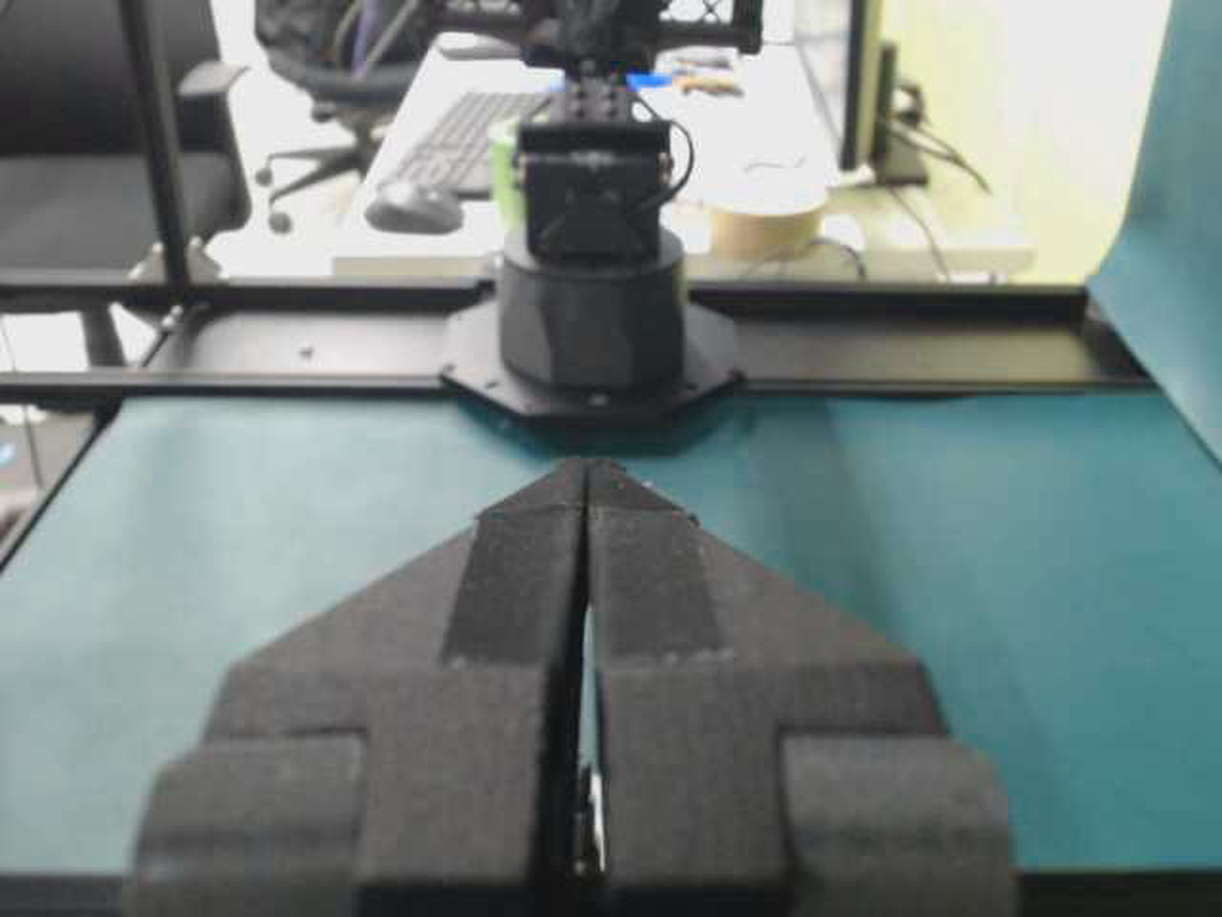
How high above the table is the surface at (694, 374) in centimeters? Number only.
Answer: 2.1
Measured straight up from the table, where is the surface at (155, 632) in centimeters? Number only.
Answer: 0.0
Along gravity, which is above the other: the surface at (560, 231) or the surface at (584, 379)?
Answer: surface at (560, 231)
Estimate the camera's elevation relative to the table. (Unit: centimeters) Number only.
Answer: 33.0
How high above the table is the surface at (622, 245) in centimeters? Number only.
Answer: 10.5
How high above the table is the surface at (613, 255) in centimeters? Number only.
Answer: 9.9
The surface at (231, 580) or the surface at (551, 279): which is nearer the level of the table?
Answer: surface at (231, 580)
